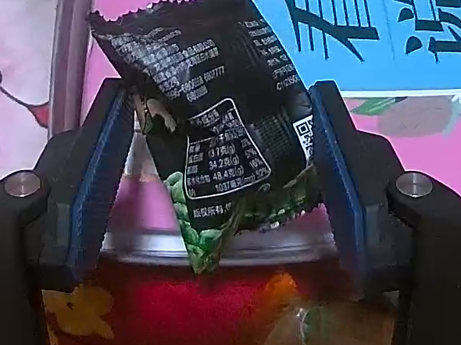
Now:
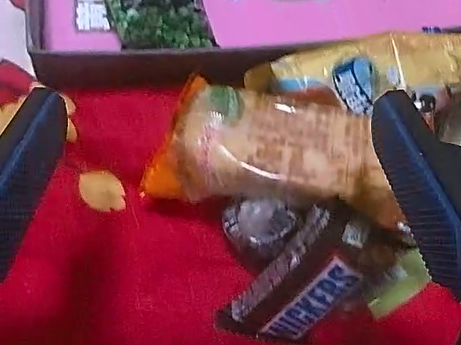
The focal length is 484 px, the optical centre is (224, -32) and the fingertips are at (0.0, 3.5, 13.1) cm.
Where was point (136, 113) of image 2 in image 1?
[193, 306]
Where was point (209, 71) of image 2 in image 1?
[301, 269]
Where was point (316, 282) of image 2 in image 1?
out of view
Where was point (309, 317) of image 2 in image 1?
out of view
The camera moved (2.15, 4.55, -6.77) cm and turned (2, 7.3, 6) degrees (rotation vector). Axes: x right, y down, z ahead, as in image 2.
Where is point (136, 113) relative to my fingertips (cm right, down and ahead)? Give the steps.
Match in image 1: (193, 306)
Lens distortion: too large to triangulate
Depth ≈ 17.3 cm
Right of the camera ≈ -3.3 cm
Down from the camera ≈ 5.4 cm
Offset = (right, down, depth) − fingertips = (-3.3, 5.4, 17.3) − (0.0, 3.5, 13.1) = (-3.3, 1.9, 4.2) cm
Between the fingers? no
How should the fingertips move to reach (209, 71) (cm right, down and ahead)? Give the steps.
Match in image 1: (301, 269)
Lens distortion: too large to triangulate
Depth ≈ 18.1 cm
Right of the camera = (x − centre x) × depth / focal length = (209 − 224) × 18.1 / 484 = -0.6 cm
Down from the camera = (y − centre y) × depth / focal length = (71 − (-32)) × 18.1 / 484 = 3.9 cm
Offset = (right, down, depth) − fingertips = (-0.6, 3.9, 18.1) − (0.0, 3.5, 13.1) = (-0.6, 0.4, 5.0) cm
Between the fingers? no
